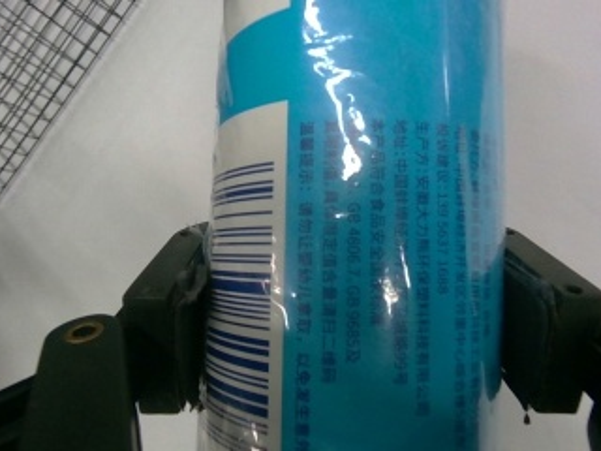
Depth check: which is nearer the camera, the spot at pixel (x=166, y=138) or the spot at pixel (x=87, y=331)?

It looks like the spot at pixel (x=87, y=331) is nearer.

depth from camera for the spot at pixel (x=226, y=350)
In m, please.

Roughly 0.067 metres from the viewpoint.

How far away from the viewer does the spot at pixel (x=91, y=62) sit in m?

Looks like 0.252 metres.

Could you check if the spot at pixel (x=107, y=145) is closer to the camera than 0.1 metres? Return a boolean.

false

